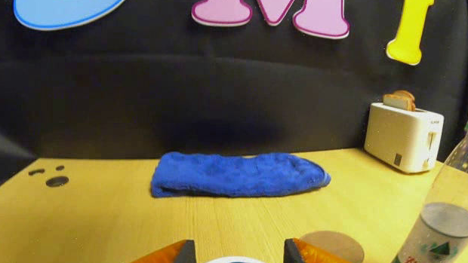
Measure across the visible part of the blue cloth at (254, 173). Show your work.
Real span ≈ 33.8 cm
Endpoints: (153, 174), (327, 173)
Apparent span = √((327 - 153)² + (174 - 173)²) = 174 px
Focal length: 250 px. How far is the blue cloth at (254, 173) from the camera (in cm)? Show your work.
Depth = focal length × real span / apparent span = 250 × 33.8 / 174 = 48.6 cm
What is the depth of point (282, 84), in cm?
51.9
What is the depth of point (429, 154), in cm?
47.0
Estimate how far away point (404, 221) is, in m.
0.314
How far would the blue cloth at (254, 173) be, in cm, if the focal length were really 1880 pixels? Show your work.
Depth = focal length × real span / apparent span = 1880 × 33.8 / 174 = 365.2 cm
